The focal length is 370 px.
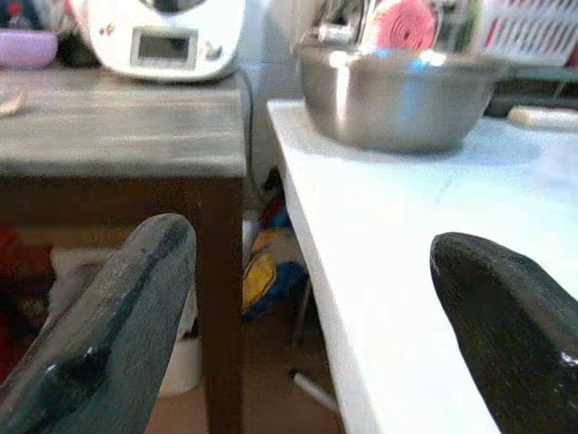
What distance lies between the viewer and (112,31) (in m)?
0.686

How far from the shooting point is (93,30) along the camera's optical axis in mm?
686

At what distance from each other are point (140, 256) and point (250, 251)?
0.759 meters

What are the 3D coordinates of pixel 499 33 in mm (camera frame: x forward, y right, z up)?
(672, 384, 338)

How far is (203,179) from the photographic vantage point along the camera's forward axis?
391 mm

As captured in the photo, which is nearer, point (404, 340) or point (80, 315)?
point (80, 315)

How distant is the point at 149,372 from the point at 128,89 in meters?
0.689

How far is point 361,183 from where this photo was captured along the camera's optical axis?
0.353m

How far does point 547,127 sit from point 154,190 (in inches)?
24.31

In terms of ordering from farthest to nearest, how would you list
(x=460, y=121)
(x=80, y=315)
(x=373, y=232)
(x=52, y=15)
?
1. (x=52, y=15)
2. (x=460, y=121)
3. (x=373, y=232)
4. (x=80, y=315)

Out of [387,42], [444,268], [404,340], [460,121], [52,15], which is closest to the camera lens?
[444,268]

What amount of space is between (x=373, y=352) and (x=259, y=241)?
66.4cm

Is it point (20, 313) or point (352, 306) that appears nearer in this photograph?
point (352, 306)

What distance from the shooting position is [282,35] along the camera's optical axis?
96.7 cm

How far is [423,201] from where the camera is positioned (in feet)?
1.075

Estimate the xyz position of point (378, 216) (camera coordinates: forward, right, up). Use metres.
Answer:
(0.296, 0.070, -0.001)

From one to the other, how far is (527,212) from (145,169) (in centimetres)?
36.3

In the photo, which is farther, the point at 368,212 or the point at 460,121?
the point at 460,121

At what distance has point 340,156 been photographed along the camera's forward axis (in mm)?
418

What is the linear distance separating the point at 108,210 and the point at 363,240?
0.970 ft

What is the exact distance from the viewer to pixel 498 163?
43.2 centimetres

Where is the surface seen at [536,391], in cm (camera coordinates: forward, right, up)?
(6.2, 4.1, -3.0)

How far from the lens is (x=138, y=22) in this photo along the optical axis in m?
0.694
